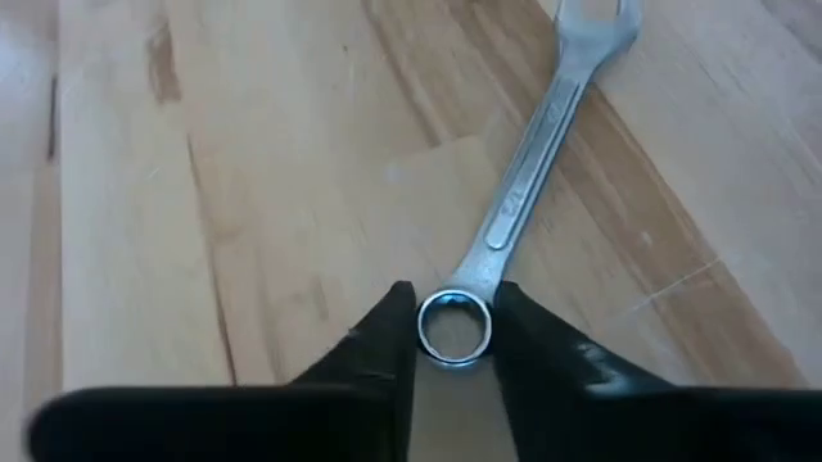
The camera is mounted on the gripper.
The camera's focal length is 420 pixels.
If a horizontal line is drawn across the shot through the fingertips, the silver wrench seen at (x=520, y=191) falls above it.
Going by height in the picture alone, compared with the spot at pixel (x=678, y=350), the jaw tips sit higher.
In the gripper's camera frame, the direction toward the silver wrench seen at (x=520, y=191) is up.
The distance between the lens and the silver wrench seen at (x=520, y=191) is 109mm.
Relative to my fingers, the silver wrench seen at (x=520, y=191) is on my right.
